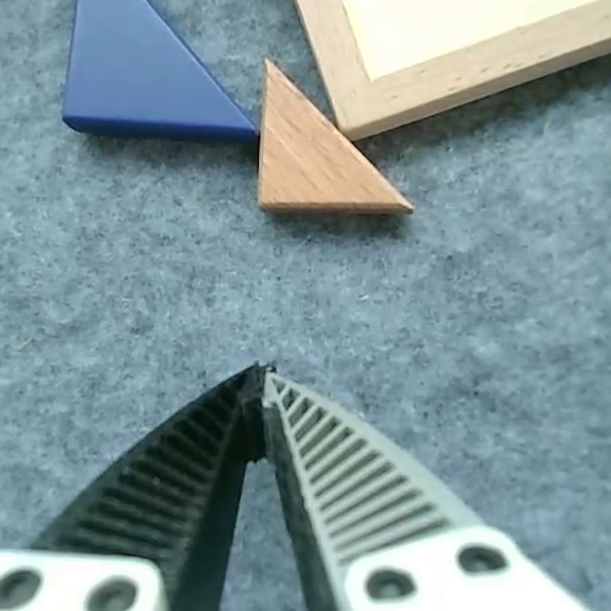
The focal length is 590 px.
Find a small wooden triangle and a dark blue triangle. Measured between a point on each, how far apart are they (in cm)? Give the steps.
Small wooden triangle: at (314, 172), depth ≈ 13.0 cm
Dark blue triangle: at (136, 81), depth ≈ 13.7 cm
Offset in the image plane ≈ 4.6 cm
Depth offset = 13.7 − 13.0 = 0.7 cm
Straight-line distance = √(offset in the image plane² + depth offset²) = √(4.6² + 0.7²) = 4.7 cm
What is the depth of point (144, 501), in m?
0.09
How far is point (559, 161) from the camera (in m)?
0.13
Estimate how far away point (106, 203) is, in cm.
14.5
